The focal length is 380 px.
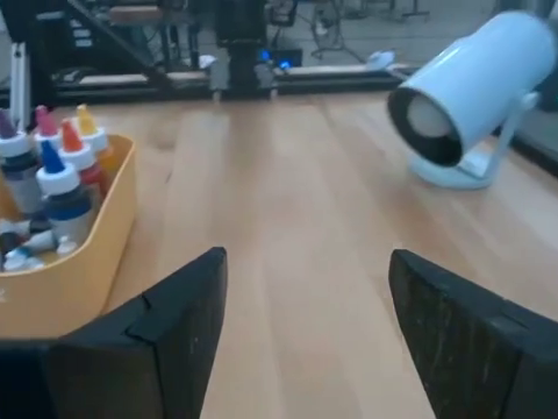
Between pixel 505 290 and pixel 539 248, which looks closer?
pixel 505 290

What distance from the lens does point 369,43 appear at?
3322mm

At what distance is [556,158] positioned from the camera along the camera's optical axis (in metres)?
0.478

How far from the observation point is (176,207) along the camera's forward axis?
410 millimetres

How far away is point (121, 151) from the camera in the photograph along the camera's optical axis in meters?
0.362

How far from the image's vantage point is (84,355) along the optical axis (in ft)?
0.142

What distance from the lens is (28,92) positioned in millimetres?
593

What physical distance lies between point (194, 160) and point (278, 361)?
31.9 centimetres

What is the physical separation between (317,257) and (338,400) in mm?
135

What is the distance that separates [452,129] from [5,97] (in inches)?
29.47

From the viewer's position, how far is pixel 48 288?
231 millimetres

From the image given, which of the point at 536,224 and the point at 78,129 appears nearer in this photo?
the point at 78,129

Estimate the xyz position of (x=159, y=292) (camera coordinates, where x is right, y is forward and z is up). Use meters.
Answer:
(-0.024, 0.076, -0.017)

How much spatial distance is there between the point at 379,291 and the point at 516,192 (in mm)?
252

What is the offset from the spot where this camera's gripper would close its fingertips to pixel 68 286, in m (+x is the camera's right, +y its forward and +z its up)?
(-0.145, 0.130, -0.031)

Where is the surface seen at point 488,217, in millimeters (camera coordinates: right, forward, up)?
(222, 402, -8)

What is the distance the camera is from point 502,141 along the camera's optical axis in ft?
1.352

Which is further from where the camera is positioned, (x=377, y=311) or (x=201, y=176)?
(x=201, y=176)

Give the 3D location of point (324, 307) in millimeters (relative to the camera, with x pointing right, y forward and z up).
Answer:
(36, 295, -76)

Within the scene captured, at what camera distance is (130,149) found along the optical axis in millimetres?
363

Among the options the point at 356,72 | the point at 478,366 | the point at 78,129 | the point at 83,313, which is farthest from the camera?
the point at 356,72

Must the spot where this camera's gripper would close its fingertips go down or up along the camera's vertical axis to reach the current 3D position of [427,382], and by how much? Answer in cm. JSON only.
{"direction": "down", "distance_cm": 2.0}

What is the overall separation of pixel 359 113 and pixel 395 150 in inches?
5.72

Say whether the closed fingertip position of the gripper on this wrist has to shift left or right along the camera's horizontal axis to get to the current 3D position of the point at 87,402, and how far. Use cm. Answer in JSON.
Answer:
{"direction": "left", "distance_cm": 3.1}

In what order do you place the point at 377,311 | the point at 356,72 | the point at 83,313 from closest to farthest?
the point at 83,313 < the point at 377,311 < the point at 356,72

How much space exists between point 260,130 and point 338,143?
121 millimetres

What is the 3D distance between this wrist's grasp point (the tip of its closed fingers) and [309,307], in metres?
0.195
